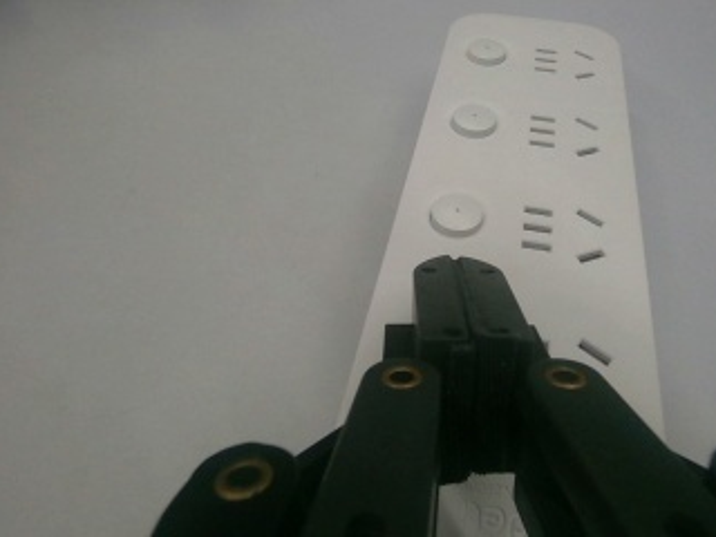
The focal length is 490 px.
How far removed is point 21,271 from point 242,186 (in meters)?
0.077

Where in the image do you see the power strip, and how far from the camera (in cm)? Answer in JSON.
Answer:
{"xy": [531, 144], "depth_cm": 15.1}

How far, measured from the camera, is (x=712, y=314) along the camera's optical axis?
145 mm

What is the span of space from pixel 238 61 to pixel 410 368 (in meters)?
0.217

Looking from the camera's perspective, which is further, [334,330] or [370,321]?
[334,330]

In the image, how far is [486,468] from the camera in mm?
76

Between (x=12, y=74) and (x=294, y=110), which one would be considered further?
(x=12, y=74)

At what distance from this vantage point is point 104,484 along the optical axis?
126 mm

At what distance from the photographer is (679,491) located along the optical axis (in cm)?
4.7

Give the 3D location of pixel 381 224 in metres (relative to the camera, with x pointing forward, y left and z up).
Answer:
(0.174, -0.009, 0.016)

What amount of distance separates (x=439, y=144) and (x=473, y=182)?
0.019 meters

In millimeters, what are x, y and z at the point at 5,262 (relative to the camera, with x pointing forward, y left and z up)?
(171, 116, 2)

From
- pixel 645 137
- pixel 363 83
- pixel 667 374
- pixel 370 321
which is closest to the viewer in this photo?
pixel 370 321

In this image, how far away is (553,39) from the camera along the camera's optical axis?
0.188m

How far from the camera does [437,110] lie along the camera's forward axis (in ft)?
0.535

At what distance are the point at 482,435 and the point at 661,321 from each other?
103mm

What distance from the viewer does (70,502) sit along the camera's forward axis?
124 mm

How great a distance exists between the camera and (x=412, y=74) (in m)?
0.230
